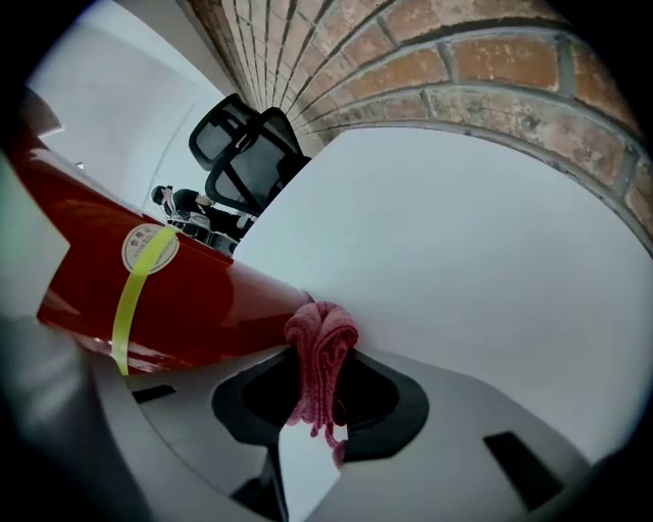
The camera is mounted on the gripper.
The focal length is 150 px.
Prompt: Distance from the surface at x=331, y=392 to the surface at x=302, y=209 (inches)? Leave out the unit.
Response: 11.9

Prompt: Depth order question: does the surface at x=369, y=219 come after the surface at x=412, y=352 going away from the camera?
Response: yes

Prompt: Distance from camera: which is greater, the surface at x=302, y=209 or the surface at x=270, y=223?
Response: surface at x=270, y=223

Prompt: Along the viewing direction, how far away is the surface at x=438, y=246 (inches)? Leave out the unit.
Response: 4.3

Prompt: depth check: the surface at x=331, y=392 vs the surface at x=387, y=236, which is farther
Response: surface at x=387, y=236

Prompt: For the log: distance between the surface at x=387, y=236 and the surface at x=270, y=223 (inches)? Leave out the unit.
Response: 13.4

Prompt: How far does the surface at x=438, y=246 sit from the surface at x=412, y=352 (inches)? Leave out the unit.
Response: 3.3

